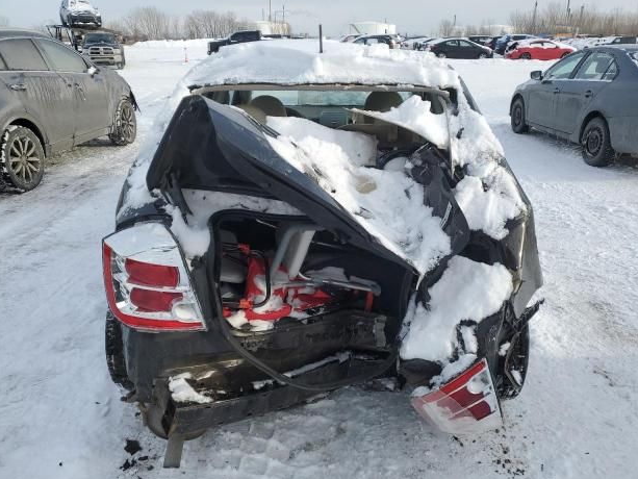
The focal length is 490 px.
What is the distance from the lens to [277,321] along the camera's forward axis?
2010 mm

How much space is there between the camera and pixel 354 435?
2.22 m

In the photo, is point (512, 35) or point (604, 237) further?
point (512, 35)

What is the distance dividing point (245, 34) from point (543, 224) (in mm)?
19433

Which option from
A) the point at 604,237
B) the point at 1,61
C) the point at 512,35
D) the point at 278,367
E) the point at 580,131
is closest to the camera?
the point at 278,367

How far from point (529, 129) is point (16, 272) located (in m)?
8.21

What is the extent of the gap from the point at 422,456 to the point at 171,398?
43.2 inches

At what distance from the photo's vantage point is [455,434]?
7.13ft

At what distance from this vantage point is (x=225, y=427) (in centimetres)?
227

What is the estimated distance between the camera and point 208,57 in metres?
3.34

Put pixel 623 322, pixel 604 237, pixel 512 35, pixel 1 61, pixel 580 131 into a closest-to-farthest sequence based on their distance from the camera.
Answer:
pixel 623 322 → pixel 604 237 → pixel 1 61 → pixel 580 131 → pixel 512 35

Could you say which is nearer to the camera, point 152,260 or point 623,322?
point 152,260

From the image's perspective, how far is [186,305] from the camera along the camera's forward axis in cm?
176

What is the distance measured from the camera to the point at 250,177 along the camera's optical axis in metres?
1.59

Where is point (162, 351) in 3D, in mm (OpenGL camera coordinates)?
(-571, -409, -1796)

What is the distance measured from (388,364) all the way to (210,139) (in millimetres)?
1139

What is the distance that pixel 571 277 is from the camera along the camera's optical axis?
3625 mm

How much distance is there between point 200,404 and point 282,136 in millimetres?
1112

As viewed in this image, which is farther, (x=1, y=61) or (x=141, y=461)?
(x=1, y=61)

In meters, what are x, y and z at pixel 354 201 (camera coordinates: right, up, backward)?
(0.14, 0.15, -1.95)

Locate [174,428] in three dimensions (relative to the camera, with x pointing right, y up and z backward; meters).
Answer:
(-0.54, -0.71, -1.84)

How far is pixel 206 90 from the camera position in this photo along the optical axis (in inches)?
109

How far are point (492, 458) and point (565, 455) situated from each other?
32cm
